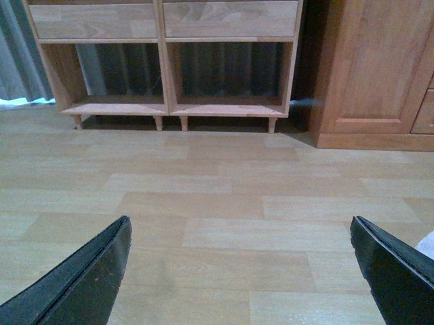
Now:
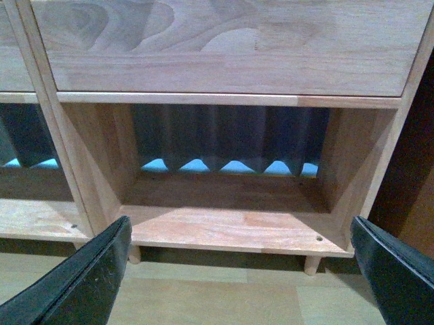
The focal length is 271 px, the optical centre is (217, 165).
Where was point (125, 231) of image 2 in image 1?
on the gripper
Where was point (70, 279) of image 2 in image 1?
on the gripper
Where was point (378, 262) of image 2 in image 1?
on the gripper
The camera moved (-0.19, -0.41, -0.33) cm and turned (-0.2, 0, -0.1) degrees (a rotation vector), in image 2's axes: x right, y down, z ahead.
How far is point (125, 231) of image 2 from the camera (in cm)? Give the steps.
In image 1: it moves with the camera, so can't triangulate
Estimated depth: about 9.6 cm
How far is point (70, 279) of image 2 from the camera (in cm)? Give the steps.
In image 1: it moves with the camera, so can't triangulate
Estimated depth: about 6.8 cm
